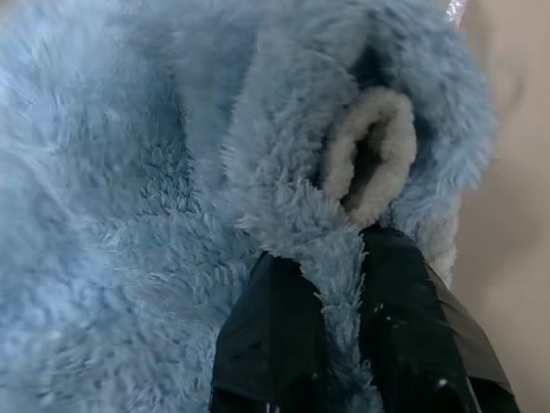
Q1. How far is the towel at (151, 208) away from the spot at (413, 269)?
A: 4.9 cm B: 9.1 cm C: 2.6 cm
A1. A

Q2. From this vantage point, how far off is the spot at (373, 385)?
A: 6.5 cm B: 11.7 cm
A2. A

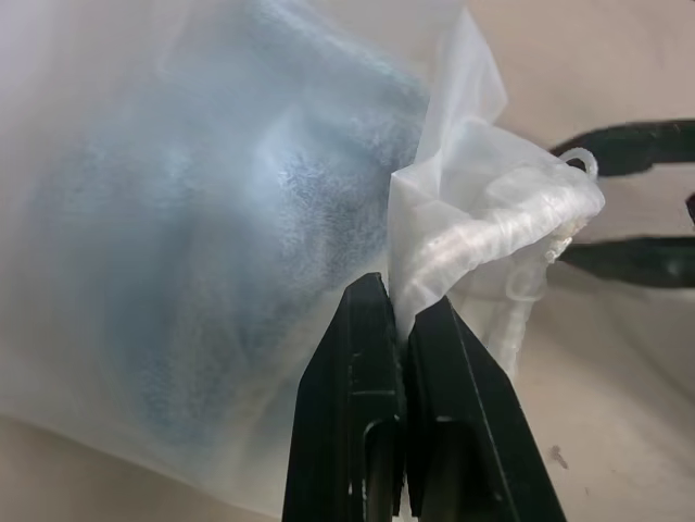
Q3. How far is the spot at (258, 44) away from the spot at (364, 380)?
A: 50.5 cm B: 33.7 cm C: 22.5 cm D: 15.0 cm
A3. C

Q4. From this vantage point, how far off is the spot at (258, 44)?
A: 23.2 cm B: 11.3 cm
A4. A

